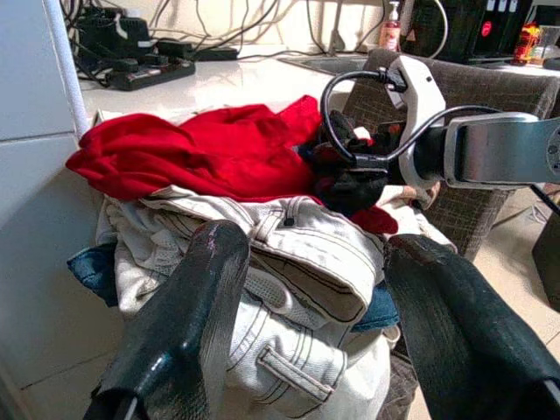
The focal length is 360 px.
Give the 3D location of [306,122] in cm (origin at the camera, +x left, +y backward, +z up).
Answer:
(-2.5, -42.5, 10.5)

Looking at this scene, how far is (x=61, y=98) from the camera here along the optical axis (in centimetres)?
28.9

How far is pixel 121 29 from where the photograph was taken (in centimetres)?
74.2

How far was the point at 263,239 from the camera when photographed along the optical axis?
0.261 meters

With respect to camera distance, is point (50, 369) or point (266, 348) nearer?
point (266, 348)

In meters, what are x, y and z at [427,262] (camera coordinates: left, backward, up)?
(-0.031, -0.078, -0.011)

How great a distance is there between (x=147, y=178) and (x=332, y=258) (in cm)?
16.6

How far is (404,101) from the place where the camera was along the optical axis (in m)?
0.309

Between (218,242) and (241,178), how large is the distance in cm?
25.8

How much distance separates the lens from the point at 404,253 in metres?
0.091

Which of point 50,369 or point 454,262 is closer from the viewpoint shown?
point 454,262

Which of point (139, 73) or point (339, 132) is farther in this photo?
point (139, 73)

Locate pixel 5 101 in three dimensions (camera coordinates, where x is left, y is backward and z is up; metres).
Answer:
(0.212, -0.266, 0.083)

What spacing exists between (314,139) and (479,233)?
29.8 cm

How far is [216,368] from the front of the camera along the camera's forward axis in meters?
0.071

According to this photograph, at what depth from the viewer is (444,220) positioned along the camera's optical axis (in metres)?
0.543

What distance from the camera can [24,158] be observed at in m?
0.290

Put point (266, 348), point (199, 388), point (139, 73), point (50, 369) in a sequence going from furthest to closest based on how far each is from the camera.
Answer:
1. point (139, 73)
2. point (50, 369)
3. point (266, 348)
4. point (199, 388)

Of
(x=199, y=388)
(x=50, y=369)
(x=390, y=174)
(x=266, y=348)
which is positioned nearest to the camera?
(x=199, y=388)

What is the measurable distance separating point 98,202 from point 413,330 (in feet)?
1.094

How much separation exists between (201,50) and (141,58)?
0.245 meters

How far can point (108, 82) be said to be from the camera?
0.636 m

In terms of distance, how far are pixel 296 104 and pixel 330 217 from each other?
8.23 inches
